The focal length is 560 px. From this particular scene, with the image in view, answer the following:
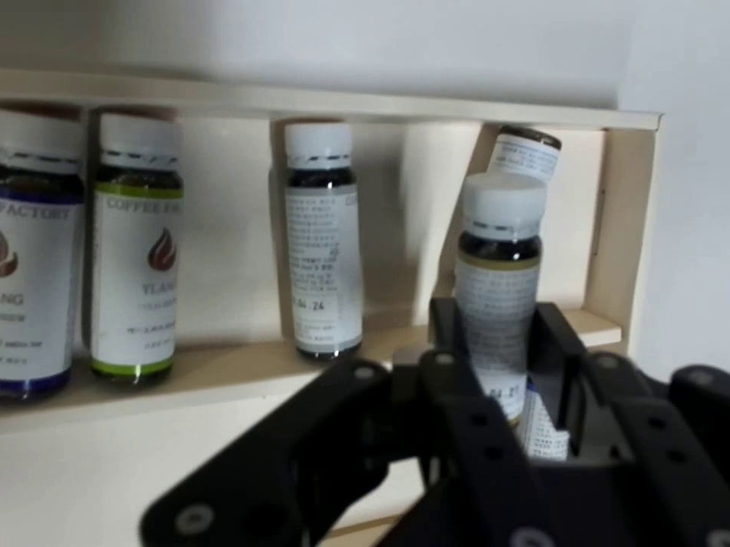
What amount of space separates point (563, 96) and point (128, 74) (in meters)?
0.16

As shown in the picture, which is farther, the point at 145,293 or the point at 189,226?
the point at 189,226

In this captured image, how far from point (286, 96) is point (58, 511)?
0.16m

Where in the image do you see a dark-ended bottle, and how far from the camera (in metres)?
[525, 156], 0.202 metres

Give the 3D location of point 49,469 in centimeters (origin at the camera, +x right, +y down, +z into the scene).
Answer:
(-10.5, 6.5, 19.2)

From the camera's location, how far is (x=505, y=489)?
0.255 ft

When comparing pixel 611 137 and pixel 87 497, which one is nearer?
pixel 87 497

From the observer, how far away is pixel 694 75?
24.5cm

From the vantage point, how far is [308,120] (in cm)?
18.3

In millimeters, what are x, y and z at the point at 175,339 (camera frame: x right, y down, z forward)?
(-60, 21, 181)

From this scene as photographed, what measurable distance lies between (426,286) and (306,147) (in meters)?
0.08

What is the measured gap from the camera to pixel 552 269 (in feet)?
0.80

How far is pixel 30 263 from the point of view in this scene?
155mm

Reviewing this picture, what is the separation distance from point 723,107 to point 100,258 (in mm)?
272

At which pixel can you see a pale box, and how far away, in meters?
[232, 376], 0.186 meters

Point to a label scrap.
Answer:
(542,437)

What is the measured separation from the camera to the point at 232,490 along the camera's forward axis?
3.44 inches

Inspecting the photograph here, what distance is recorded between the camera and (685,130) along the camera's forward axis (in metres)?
0.25

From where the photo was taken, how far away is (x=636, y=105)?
0.24 m

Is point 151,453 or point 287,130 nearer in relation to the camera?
point 287,130
